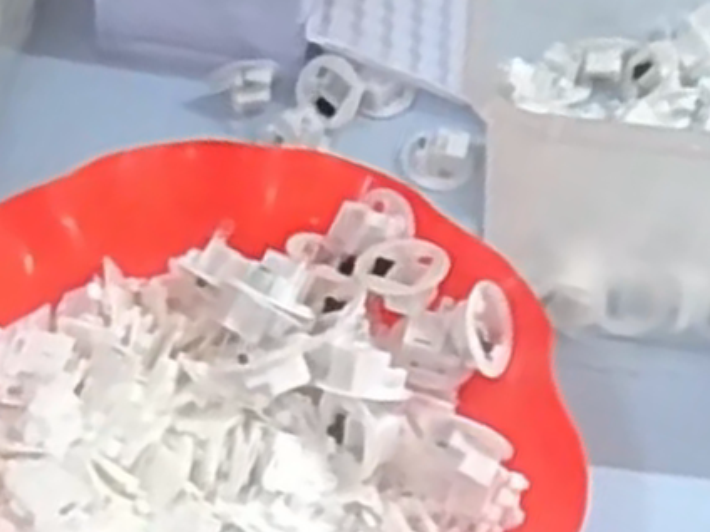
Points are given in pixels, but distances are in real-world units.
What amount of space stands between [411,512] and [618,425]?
0.367 ft

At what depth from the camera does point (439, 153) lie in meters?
0.558

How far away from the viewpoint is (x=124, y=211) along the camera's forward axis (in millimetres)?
472

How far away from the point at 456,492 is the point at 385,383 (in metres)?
0.044

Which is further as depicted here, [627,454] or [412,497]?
[627,454]

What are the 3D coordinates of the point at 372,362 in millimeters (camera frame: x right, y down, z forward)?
(6, 32, 422)

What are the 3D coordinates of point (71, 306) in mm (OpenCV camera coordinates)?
(-102, 15, 449)

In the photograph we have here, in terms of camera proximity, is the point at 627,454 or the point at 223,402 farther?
the point at 627,454

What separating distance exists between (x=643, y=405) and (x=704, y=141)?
0.142 metres

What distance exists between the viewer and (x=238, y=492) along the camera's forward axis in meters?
0.426

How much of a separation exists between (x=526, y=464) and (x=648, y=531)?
0.266 feet

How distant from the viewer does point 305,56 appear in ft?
1.895

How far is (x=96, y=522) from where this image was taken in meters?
0.402

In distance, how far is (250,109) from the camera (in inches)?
22.48

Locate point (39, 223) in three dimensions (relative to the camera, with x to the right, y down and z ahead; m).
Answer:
(-0.116, -0.016, 0.459)

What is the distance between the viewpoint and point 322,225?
18.40 inches

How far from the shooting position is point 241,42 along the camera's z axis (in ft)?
1.897

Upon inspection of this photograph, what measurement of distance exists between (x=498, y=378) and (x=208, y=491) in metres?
0.107

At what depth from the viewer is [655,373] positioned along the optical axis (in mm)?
510

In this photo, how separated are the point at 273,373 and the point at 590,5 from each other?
323mm
